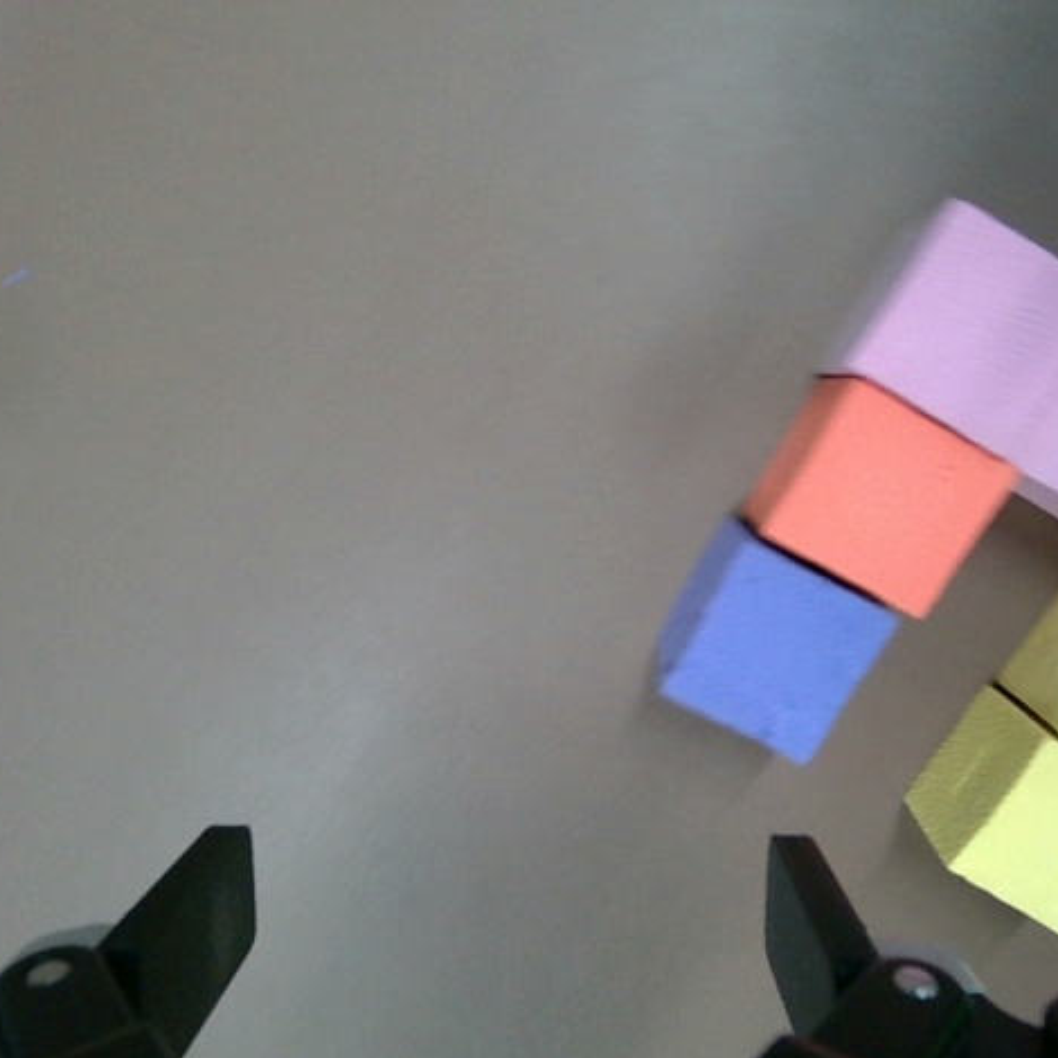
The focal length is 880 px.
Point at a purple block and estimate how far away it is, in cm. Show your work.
Pixel: (768, 642)
Edges: (721, 724), (811, 570)
Size in pixels = √((811 - 721)² + (724 - 570)²) = 178 px
Actual size ≈ 6.1 cm
Depth = focal length · actual size / size in pixels = 880 · 6.1 / 178 = 30.2 cm
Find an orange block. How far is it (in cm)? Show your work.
Pixel: (872, 494)
Edges: (833, 573), (926, 417)
Size in pixels = √((926 - 833)² + (573 - 417)²) = 182 px
Actual size ≈ 5.9 cm
Depth = focal length · actual size / size in pixels = 880 · 5.9 / 182 = 28.5 cm
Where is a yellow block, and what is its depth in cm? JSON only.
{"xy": [1043, 827], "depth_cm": 30.3}
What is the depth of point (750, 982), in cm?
38.7
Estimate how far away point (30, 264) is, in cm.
35.8
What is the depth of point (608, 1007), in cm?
39.5
